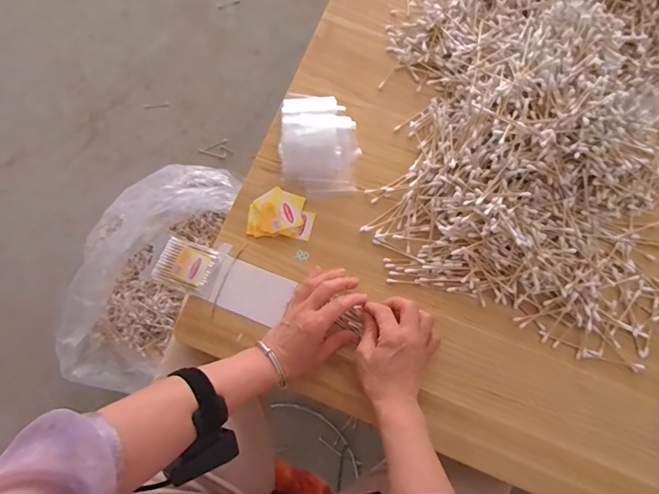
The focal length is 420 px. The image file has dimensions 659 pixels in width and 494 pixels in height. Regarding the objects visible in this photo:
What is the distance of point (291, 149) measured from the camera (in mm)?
526

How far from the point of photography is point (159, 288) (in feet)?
2.88

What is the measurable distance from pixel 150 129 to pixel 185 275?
0.78 meters

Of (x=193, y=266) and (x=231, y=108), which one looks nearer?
(x=193, y=266)

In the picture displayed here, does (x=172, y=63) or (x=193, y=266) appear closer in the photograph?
(x=193, y=266)

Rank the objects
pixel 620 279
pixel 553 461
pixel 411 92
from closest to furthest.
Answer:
pixel 553 461 < pixel 620 279 < pixel 411 92

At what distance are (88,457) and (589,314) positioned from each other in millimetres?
499

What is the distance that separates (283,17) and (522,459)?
1178mm

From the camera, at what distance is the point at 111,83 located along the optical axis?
121.7cm

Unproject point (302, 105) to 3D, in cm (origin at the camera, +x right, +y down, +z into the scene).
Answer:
(-3.6, -18.5, 54.3)

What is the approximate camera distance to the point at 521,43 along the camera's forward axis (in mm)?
513

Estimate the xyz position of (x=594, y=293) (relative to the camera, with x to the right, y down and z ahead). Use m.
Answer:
(0.301, 0.053, 0.466)

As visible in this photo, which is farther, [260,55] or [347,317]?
[260,55]

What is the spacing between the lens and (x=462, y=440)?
0.45 metres

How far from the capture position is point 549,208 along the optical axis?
0.49 m

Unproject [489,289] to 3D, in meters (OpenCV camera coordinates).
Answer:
(0.191, 0.051, 0.493)

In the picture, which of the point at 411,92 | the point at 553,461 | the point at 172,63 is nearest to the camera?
the point at 553,461

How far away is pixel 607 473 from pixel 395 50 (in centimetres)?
56.5

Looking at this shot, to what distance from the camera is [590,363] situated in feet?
1.51

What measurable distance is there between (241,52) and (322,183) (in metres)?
0.82

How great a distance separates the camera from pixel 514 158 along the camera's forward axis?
475 mm

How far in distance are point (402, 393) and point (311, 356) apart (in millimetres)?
103

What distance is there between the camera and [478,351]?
48.6 cm
